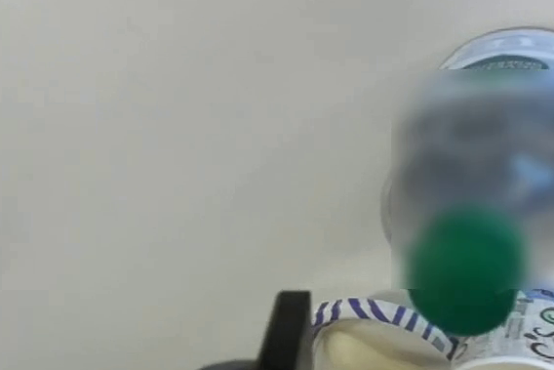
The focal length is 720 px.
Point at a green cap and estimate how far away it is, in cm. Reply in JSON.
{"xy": [466, 257], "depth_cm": 17.2}
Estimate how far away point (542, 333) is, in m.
0.341
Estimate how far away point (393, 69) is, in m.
0.386
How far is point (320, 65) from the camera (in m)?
0.394
